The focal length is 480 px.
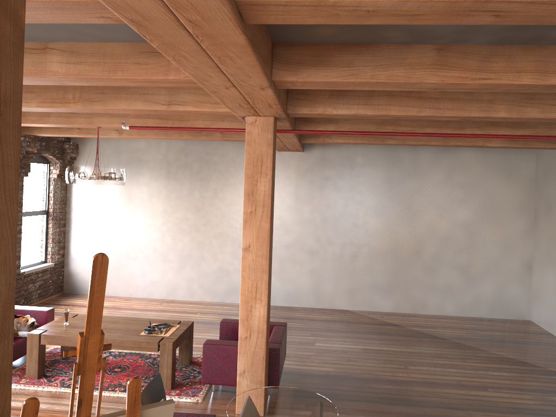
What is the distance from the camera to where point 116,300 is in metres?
9.57

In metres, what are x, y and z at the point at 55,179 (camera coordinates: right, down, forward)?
(-4.47, -0.13, 9.68)

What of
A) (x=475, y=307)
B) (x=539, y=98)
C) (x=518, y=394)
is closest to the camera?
(x=539, y=98)

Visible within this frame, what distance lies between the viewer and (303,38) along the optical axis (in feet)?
10.9

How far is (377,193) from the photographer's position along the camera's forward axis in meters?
9.44

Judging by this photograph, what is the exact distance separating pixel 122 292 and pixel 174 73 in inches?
294

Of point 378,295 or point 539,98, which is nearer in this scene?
point 539,98

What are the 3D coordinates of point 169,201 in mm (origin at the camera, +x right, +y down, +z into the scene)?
(-2213, 315, 9827)

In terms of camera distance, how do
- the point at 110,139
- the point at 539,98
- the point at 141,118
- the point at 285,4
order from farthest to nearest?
the point at 110,139 > the point at 141,118 > the point at 539,98 > the point at 285,4

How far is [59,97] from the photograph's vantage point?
5.14 metres

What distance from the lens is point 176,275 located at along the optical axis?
9801 mm

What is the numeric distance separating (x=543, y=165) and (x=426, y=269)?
2864 millimetres

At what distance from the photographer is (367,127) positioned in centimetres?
629

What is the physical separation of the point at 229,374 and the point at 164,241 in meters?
4.96

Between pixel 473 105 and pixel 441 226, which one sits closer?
pixel 473 105

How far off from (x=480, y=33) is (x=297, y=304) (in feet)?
24.1

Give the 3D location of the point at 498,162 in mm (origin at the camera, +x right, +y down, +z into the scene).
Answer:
(4223, -454, 9225)

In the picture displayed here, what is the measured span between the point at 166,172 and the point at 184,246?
1.55 meters

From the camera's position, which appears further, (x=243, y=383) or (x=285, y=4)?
(x=243, y=383)

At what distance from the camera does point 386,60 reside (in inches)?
133

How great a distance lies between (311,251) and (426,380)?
3.87 metres

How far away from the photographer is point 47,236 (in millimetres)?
9637

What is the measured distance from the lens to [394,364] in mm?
6577
